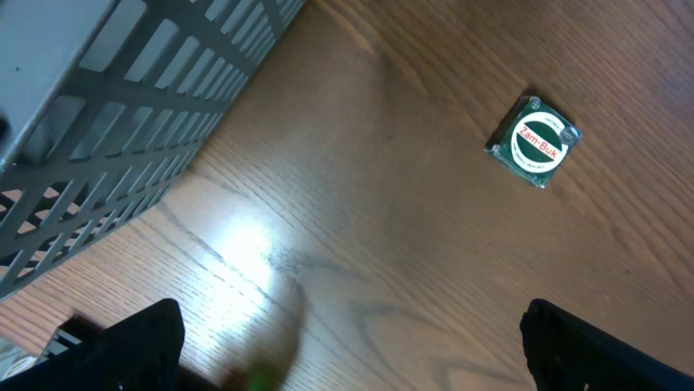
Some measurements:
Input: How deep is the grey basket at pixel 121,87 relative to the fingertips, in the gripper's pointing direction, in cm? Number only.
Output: 6.6
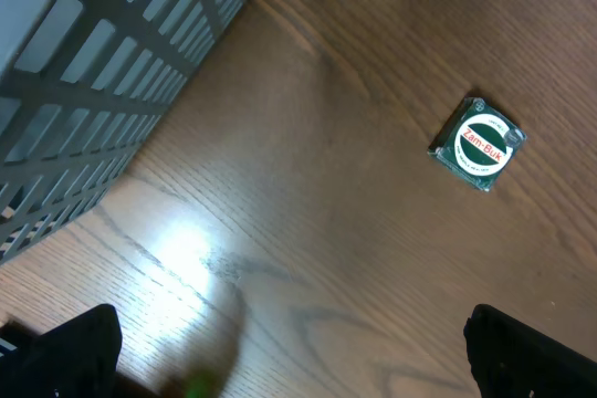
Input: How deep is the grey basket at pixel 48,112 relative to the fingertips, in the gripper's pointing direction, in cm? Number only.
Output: 7.1
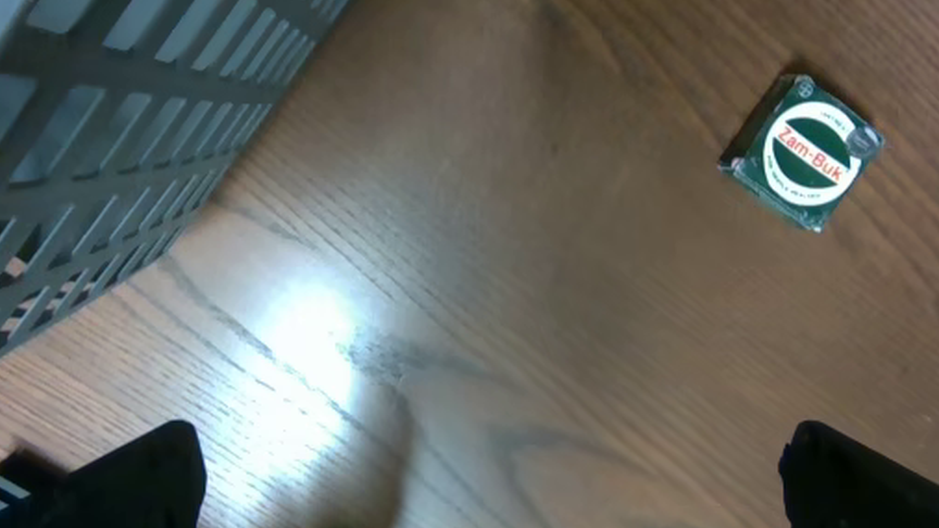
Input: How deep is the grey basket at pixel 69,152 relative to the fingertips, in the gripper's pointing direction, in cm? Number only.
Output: 7.3
